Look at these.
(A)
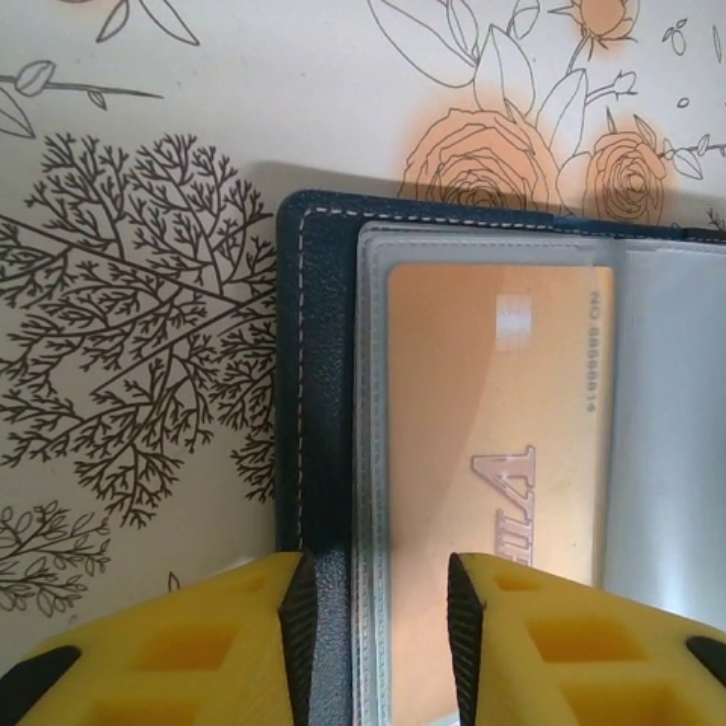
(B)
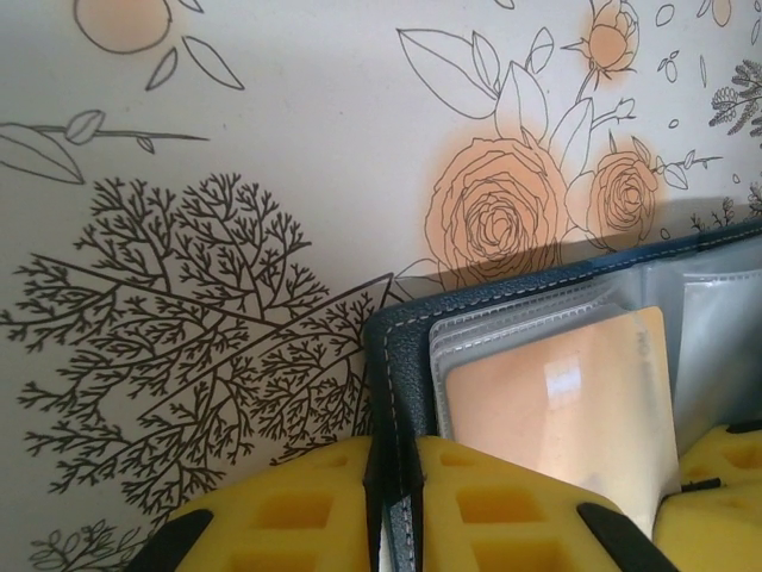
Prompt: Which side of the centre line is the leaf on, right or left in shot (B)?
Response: left

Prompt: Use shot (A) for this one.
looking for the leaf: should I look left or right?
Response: right

